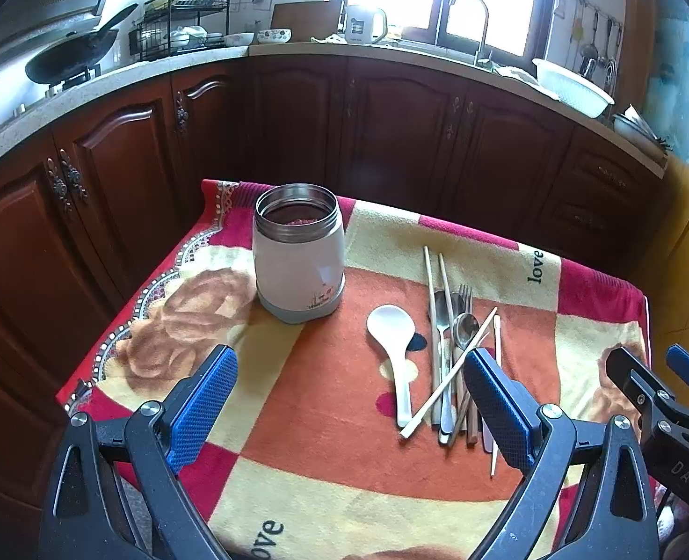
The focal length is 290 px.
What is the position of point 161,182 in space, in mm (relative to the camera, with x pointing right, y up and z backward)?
(-559, 294, -715)

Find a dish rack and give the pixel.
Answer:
(180, 26)

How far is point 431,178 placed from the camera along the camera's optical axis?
3.272ft

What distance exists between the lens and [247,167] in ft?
3.863

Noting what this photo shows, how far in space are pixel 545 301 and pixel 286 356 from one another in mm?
368

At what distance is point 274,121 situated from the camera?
3.268 feet

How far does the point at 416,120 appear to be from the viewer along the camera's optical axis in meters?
0.863

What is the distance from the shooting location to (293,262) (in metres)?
0.268

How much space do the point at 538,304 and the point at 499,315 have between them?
0.243 feet

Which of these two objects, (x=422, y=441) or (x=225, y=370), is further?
(x=422, y=441)

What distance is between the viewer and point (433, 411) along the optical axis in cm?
26.1

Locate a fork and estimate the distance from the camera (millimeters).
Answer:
(467, 299), 363 millimeters

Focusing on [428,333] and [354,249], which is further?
[354,249]

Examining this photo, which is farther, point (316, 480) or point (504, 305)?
point (504, 305)

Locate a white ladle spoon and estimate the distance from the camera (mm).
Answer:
(393, 342), 310 mm

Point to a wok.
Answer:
(70, 54)

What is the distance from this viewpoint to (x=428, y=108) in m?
0.817

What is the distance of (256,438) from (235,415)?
3.1 centimetres

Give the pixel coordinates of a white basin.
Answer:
[573,87]

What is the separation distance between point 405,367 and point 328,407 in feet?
0.310

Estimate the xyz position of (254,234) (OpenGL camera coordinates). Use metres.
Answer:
(-0.090, 0.045, -0.277)

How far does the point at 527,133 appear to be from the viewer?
744mm
